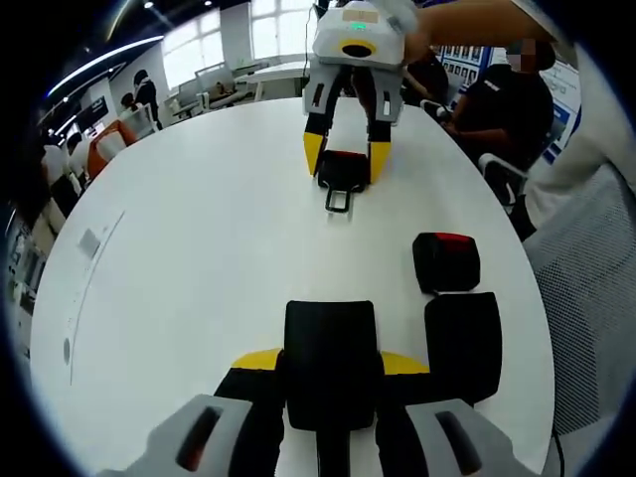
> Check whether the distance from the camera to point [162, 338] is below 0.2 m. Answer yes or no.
Yes.
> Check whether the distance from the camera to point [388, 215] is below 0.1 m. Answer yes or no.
No.
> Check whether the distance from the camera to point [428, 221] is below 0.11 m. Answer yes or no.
No.
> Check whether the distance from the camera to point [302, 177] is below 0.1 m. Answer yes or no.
No.
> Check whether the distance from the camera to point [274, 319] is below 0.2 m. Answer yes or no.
Yes.
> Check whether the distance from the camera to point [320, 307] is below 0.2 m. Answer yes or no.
Yes.
